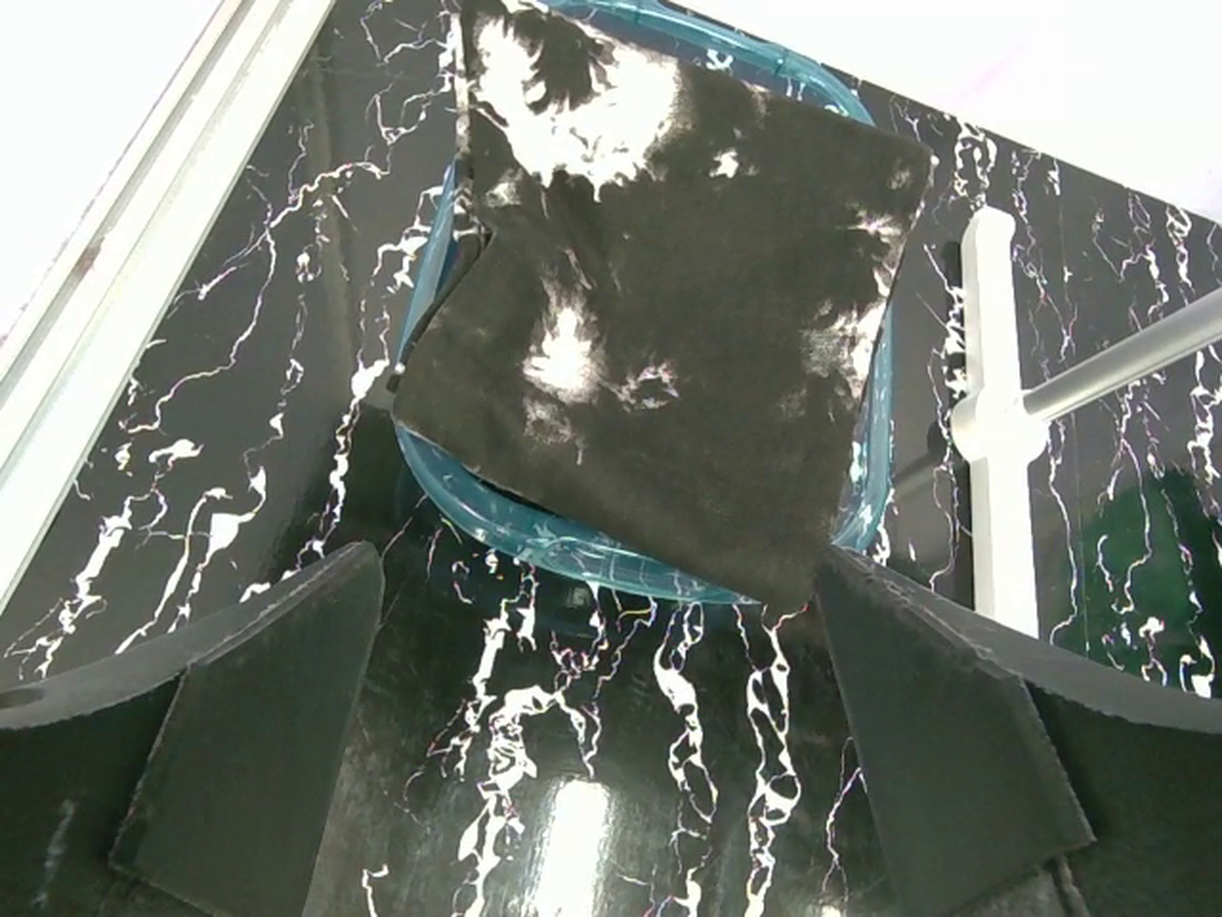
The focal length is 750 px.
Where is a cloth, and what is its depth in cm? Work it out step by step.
Position in the image: (642, 348)
Opposite edges: (457, 234), (865, 380)
Size in pixels = √((865 − 457)² + (380 − 234)²) = 433 px
Real size ≈ 20.6 cm
Depth = focal length × real size / size in pixels = 750 × 20.6 / 433 = 35.7 cm
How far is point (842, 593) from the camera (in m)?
0.14
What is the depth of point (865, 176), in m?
0.39
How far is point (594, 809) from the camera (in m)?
0.37
